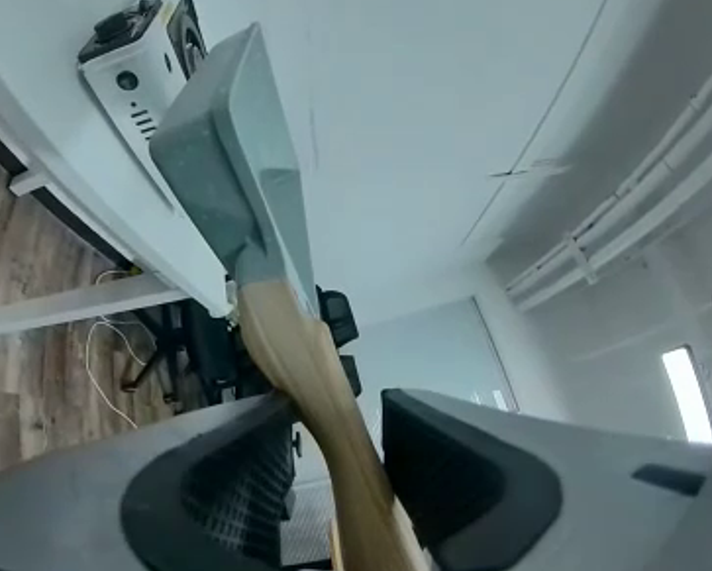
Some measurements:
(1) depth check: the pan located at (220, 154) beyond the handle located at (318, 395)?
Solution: no
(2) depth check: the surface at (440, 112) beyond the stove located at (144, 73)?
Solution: yes
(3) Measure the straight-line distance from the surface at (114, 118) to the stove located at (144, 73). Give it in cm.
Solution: 6.5 cm
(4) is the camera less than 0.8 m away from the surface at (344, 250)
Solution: no
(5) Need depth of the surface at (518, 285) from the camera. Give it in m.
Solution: 2.534 m
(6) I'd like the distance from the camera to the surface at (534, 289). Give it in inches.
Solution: 95.1 in
